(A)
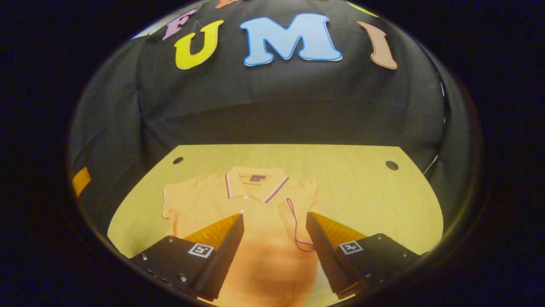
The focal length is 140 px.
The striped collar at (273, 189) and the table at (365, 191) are 23.7 cm apart.
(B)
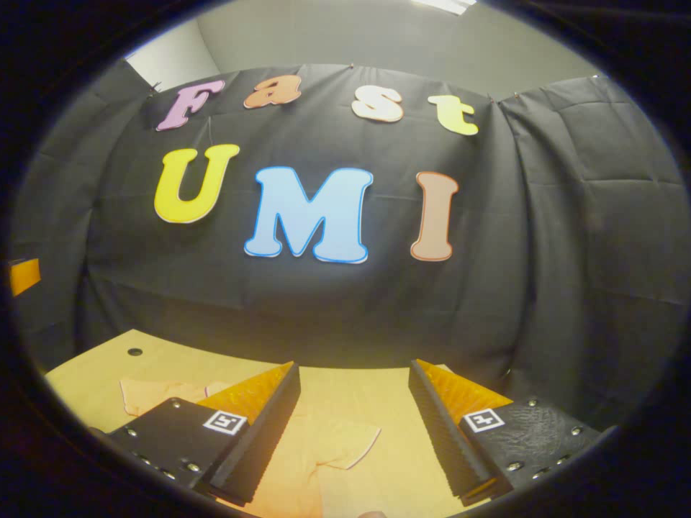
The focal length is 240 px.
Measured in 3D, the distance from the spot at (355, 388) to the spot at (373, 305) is 27.1 cm.
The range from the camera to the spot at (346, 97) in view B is 72.2 cm.
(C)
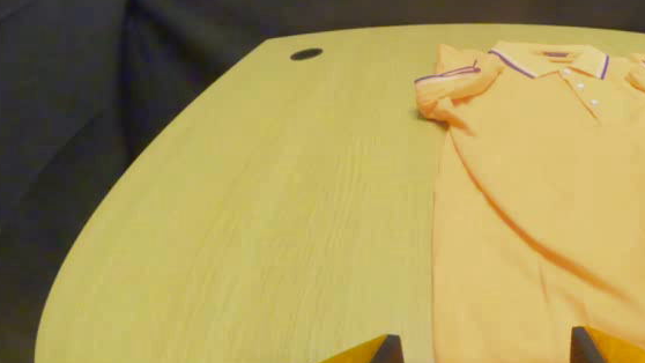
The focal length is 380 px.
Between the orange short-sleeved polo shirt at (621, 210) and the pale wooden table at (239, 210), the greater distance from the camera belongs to the pale wooden table.
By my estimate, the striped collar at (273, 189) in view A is 31.5 cm from the camera.
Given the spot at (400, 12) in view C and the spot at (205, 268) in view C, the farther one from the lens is the spot at (400, 12) in view C.
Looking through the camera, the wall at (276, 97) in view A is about 43.8 cm away.
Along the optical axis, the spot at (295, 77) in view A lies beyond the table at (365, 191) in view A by 11.2 cm.
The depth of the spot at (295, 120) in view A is 47.4 cm.
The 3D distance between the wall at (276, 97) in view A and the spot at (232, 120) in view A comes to 20.3 cm.
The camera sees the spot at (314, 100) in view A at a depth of 42.3 cm.
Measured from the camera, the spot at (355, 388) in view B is 50.2 cm away.
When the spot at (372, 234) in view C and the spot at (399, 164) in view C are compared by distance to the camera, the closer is the spot at (372, 234) in view C.
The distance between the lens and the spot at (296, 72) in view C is 56.7 cm.
